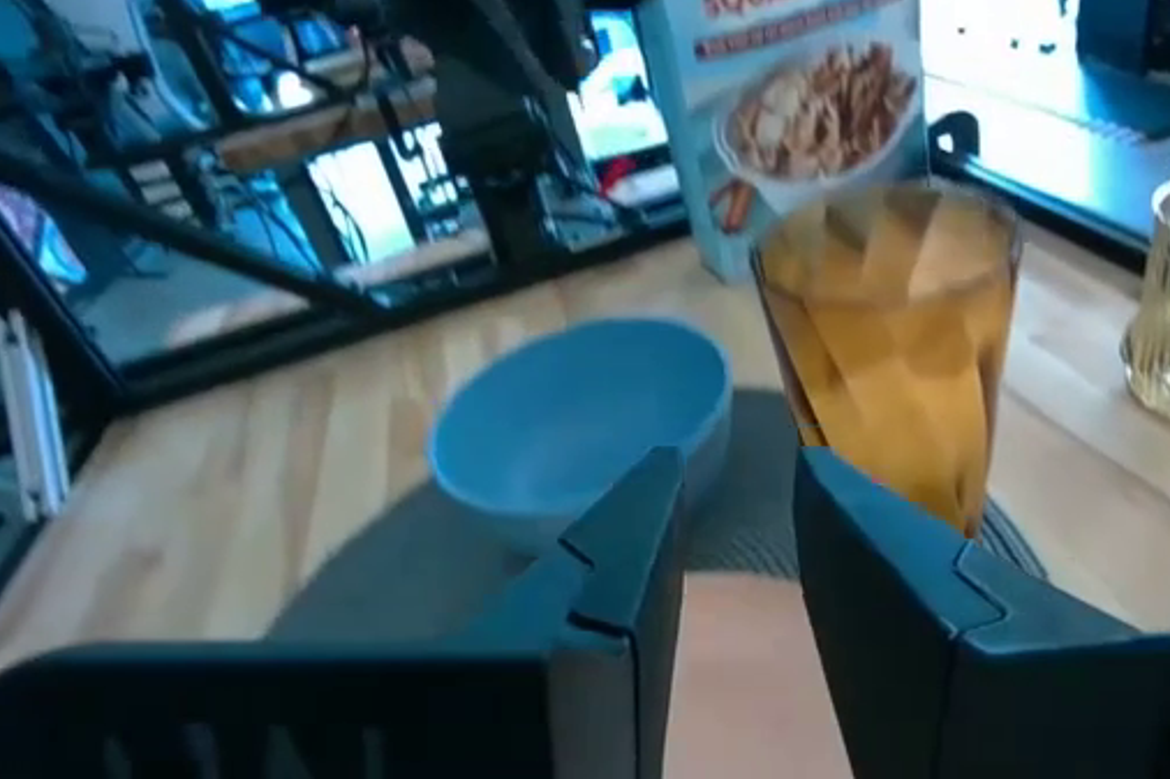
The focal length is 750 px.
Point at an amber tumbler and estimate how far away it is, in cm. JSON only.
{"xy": [889, 262], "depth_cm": 28.5}
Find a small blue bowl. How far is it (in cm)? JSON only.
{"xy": [611, 389], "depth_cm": 43.0}
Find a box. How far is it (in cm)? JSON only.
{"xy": [775, 24], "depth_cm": 51.5}
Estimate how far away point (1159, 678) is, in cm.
3.9
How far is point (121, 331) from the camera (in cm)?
60.7
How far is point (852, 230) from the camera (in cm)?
28.8
